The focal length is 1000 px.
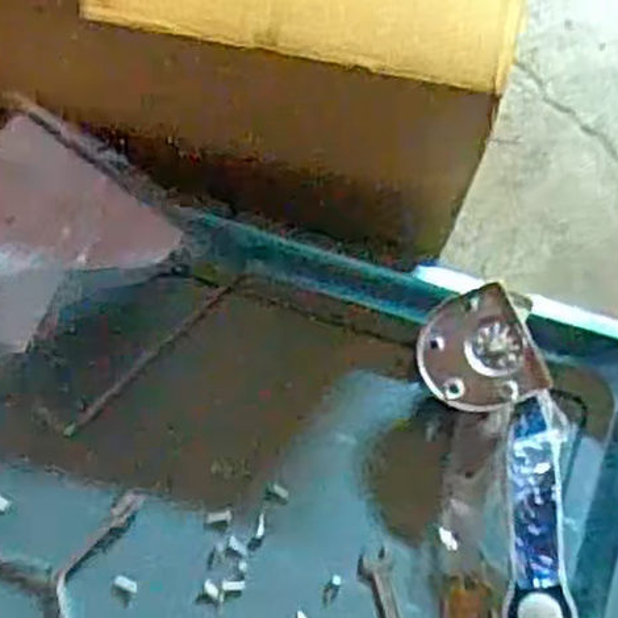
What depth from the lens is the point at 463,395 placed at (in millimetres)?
676

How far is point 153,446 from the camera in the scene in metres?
0.70

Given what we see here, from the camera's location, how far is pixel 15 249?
709mm

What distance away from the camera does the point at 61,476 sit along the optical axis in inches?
27.38

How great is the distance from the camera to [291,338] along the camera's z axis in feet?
2.32

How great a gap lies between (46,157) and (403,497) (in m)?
0.35

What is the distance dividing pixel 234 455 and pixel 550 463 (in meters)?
0.21

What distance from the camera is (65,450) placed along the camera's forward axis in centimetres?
69.8

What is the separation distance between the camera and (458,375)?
680mm

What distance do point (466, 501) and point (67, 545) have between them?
0.909 feet

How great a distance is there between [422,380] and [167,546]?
21.1 cm

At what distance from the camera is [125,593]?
0.67m

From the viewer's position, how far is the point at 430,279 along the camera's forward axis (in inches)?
27.81

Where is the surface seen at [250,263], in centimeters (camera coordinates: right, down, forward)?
(-4.2, -3.2, 71.7)

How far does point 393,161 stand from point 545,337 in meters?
0.17

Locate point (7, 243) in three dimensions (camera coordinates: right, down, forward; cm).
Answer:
(-21.5, -4.6, 70.8)

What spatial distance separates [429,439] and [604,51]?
1.383 feet

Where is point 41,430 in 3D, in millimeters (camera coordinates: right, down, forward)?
(-191, 87, 701)
